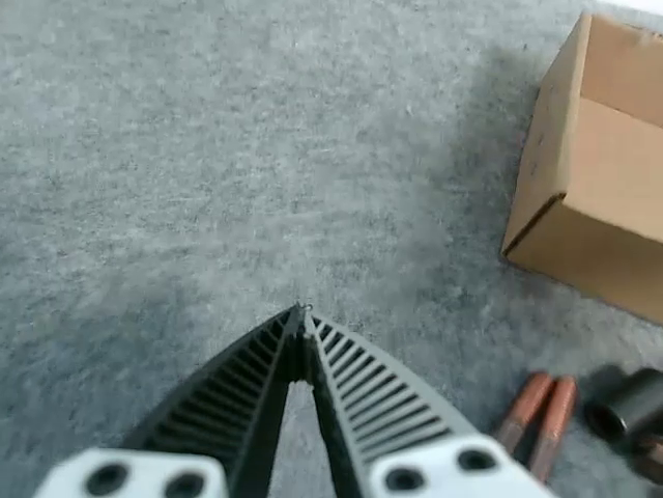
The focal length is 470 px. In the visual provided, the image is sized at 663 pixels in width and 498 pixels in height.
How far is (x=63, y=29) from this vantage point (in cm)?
28.3

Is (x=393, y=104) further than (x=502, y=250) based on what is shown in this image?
Yes

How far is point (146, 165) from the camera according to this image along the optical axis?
0.772ft

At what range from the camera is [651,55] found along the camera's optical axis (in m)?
0.269

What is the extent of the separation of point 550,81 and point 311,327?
0.783 ft

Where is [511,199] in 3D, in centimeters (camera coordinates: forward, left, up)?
(25.3, -9.7, 2.7)

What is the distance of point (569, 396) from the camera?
191 mm

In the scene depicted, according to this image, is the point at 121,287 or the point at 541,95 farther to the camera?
the point at 541,95

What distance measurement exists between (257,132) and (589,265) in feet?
0.583

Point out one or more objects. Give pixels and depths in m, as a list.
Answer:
- grey desk (208, 156): 0.243 m

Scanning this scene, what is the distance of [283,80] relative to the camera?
28.2cm

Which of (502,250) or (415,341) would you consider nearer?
(415,341)

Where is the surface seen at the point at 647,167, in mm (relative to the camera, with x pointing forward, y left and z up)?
(277, -187, 49)

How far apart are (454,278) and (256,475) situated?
0.154 m

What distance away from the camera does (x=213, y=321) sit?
0.642 feet

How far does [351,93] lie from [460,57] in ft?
0.294

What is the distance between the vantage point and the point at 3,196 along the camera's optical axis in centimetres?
21.6

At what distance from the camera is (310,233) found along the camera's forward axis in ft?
0.738
